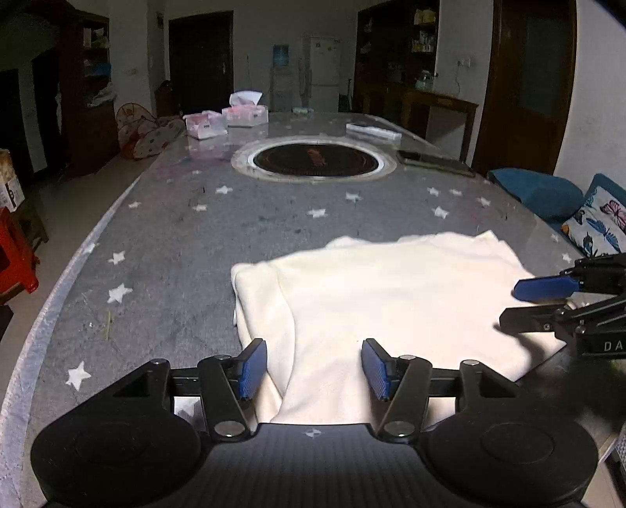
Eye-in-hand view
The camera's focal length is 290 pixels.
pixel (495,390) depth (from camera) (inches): 2.8
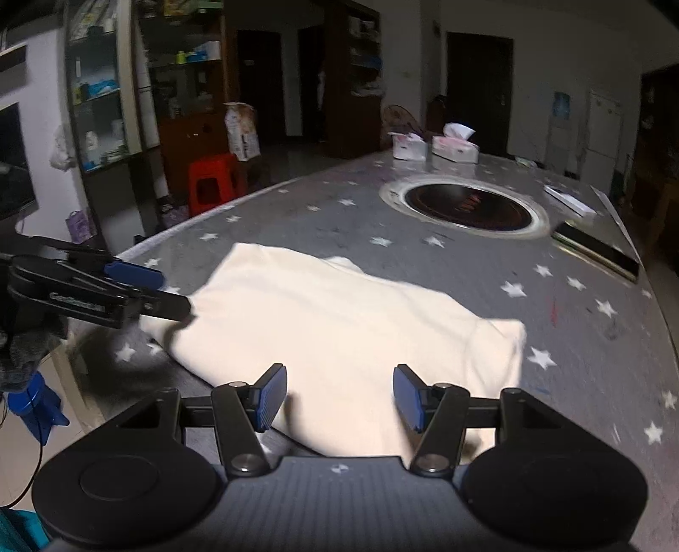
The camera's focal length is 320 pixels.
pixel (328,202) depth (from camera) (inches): 19.7
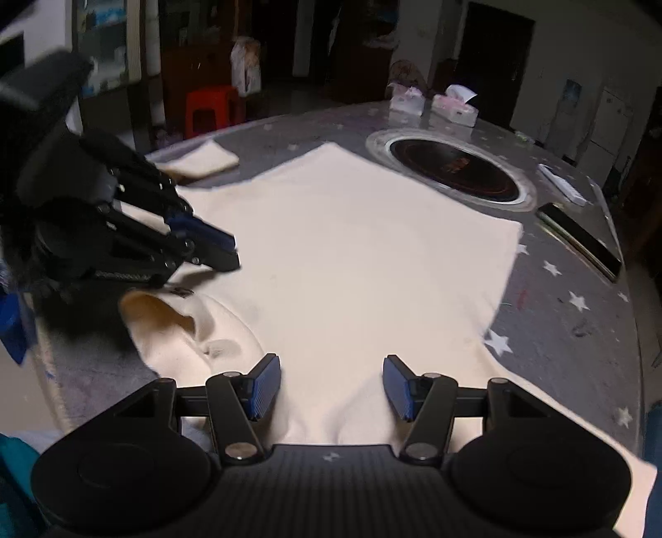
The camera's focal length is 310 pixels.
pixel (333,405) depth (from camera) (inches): 6.1
